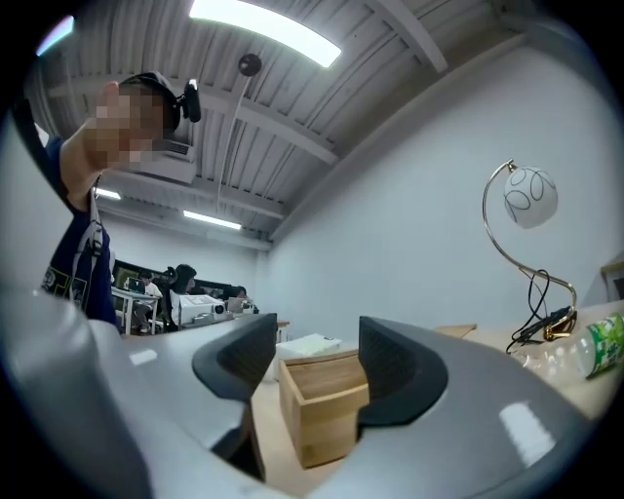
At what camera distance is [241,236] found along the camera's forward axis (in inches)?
154.63

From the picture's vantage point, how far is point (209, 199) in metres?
2.90

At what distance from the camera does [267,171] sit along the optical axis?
8.072 ft

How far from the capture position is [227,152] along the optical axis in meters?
2.01

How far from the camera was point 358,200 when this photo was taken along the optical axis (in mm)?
1653

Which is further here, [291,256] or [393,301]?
[291,256]

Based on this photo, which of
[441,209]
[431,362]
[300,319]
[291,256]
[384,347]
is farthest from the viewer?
[291,256]

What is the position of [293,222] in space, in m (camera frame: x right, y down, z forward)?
(-0.397, -0.497, 3.026)

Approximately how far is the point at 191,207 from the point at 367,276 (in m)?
4.19

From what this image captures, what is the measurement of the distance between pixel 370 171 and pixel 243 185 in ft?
8.08

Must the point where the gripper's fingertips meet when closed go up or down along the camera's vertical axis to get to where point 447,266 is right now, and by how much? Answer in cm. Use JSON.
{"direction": "down", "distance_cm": 8.7}

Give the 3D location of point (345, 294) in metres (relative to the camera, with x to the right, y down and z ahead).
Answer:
(0.357, 0.530, 1.541)

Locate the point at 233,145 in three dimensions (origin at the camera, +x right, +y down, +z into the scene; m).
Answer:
(-1.266, -1.608, 1.905)

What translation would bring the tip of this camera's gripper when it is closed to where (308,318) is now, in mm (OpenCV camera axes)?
(-55, 968, 1857)

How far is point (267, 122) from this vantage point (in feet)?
4.77

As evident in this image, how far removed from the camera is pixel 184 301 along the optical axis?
0.688 ft

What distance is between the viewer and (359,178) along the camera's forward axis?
1.70m

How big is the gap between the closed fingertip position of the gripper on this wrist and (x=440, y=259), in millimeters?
1187

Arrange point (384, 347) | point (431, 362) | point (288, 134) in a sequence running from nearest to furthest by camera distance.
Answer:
point (431, 362), point (384, 347), point (288, 134)

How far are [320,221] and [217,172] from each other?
2189 millimetres

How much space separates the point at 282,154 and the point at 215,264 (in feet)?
11.02

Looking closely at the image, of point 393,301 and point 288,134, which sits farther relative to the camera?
point 288,134

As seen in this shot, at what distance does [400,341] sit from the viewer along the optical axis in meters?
0.06

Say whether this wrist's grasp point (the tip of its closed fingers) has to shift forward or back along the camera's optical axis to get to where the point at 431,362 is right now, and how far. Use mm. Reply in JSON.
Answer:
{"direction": "back", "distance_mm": 67}

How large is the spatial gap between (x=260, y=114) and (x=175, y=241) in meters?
3.92

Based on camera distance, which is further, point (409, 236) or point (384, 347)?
point (409, 236)

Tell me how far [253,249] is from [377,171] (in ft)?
13.16
